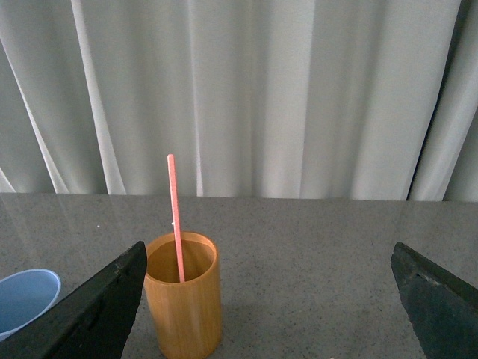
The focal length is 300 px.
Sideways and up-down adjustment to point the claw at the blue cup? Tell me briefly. Just 24.7 centimeters to the left and 20.4 centimeters down.
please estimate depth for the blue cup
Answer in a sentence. I'd estimate 33.4 centimeters.
